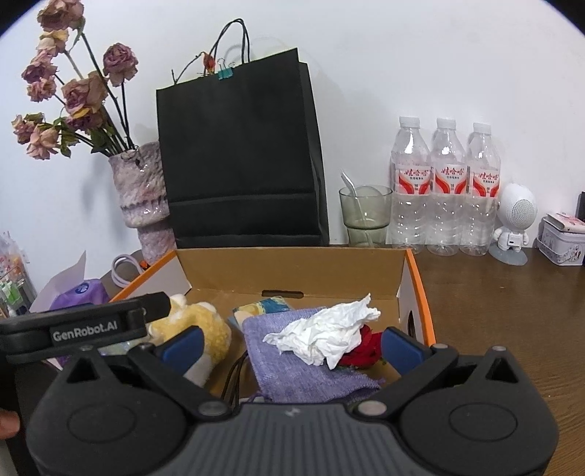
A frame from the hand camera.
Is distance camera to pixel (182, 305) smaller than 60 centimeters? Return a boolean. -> True
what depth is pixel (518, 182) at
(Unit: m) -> It's 0.361 meters away.
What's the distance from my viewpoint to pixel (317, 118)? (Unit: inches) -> Somewhere near 16.3 inches.
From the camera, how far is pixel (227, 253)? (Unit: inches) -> About 14.3 inches from the camera.
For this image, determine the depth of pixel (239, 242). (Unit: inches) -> It's 16.8 inches away.
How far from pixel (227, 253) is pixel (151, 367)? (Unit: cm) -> 30.0 centimeters
